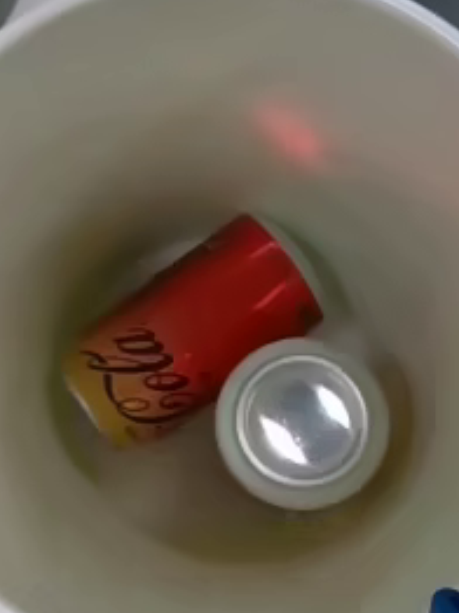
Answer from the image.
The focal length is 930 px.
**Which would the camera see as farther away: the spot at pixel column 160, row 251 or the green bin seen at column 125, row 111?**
the spot at pixel column 160, row 251

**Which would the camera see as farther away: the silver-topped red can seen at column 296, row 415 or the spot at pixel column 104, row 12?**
the silver-topped red can seen at column 296, row 415

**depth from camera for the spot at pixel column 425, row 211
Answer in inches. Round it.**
13 inches

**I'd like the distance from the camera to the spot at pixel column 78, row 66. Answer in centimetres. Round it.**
29 centimetres

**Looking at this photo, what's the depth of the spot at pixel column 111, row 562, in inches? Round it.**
14 inches

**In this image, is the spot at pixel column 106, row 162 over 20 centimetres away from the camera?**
yep

